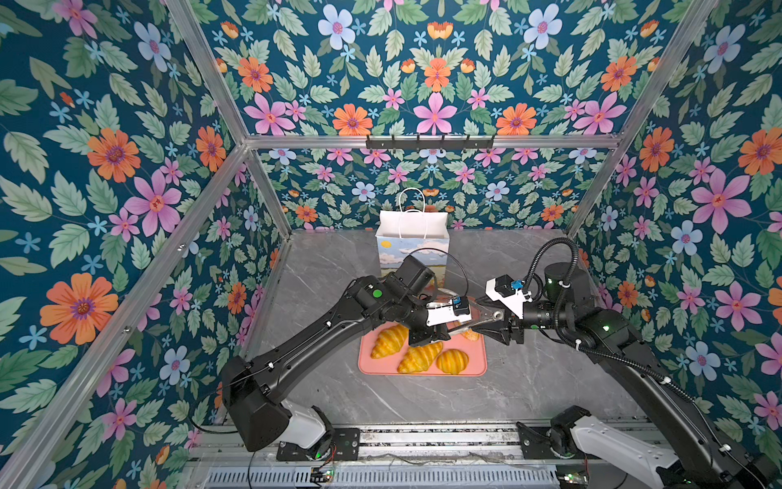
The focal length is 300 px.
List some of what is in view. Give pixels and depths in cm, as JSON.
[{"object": "round striped bun", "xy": [453, 361], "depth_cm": 84.5}]
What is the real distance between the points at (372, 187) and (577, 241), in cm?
86.7
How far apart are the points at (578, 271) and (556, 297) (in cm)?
6.0
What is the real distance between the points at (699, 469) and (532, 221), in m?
0.953
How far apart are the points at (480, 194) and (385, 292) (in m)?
0.759
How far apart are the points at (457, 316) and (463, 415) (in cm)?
37.6
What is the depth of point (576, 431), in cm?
62.5
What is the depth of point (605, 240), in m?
1.062
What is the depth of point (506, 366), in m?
0.888
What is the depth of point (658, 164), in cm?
82.9
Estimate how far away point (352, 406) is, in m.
0.825
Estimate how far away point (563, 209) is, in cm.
118.8
